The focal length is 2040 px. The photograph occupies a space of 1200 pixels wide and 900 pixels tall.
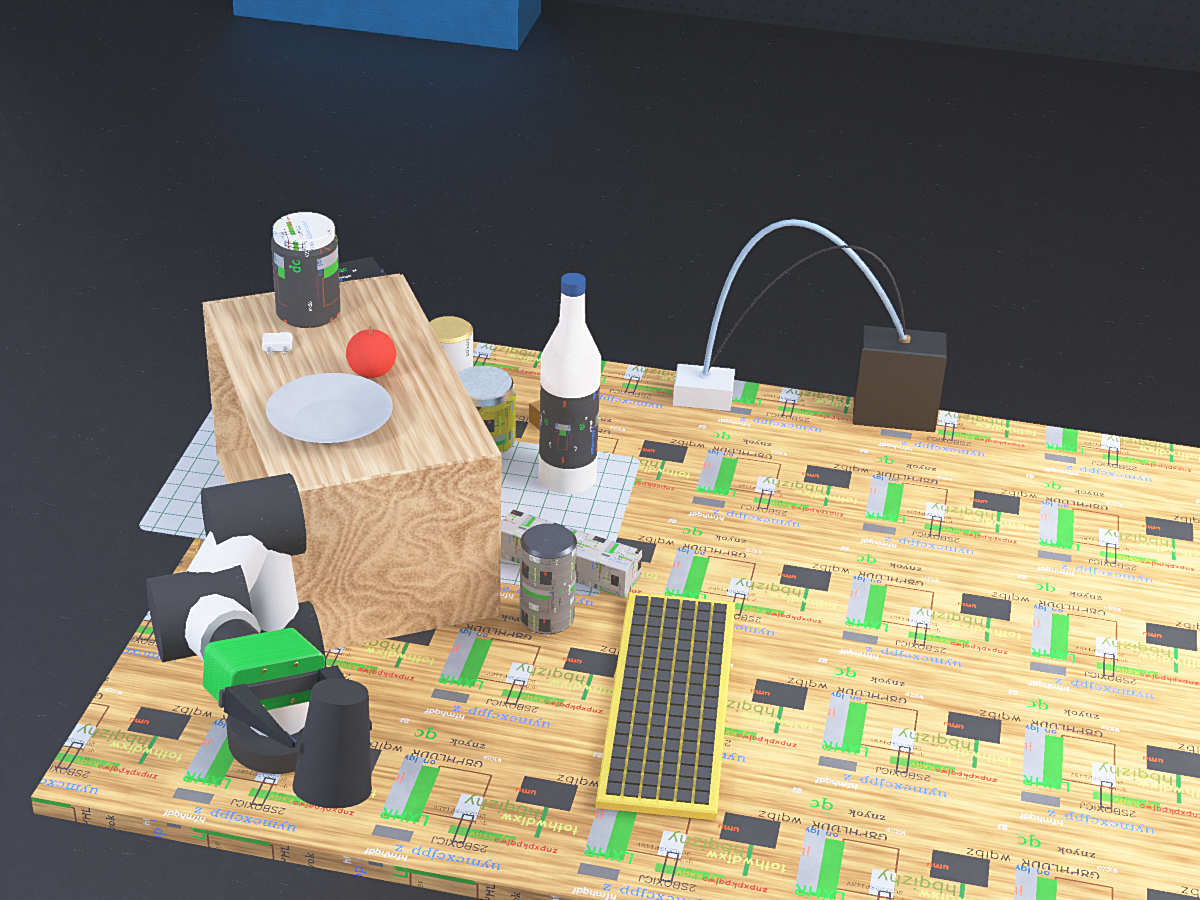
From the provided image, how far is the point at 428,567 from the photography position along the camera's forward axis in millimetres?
2365

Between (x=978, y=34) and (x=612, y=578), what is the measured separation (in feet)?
11.439

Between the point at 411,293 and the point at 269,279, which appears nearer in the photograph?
the point at 411,293

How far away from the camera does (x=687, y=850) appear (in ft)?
7.025

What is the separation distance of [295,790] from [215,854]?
121.7 cm

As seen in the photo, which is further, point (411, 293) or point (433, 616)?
point (411, 293)

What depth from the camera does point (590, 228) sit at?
4654mm

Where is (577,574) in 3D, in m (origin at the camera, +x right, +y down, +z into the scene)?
(-0.028, 0.152, 2.493)

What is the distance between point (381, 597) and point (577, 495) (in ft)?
1.244

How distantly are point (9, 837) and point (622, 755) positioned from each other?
124.6cm

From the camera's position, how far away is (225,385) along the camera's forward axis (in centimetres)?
263.5

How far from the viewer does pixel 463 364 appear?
9.034 feet

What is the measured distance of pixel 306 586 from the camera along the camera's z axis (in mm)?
2319

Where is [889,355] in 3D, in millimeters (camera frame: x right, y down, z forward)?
(389, -127, 2737)

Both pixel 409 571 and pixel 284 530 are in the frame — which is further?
pixel 409 571

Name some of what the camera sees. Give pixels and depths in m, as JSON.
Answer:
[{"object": "cup", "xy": [335, 746], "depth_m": 1.858}, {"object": "keyboard", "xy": [668, 708], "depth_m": 2.301}]

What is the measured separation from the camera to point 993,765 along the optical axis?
2.263 m

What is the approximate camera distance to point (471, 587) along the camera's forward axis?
240.4cm
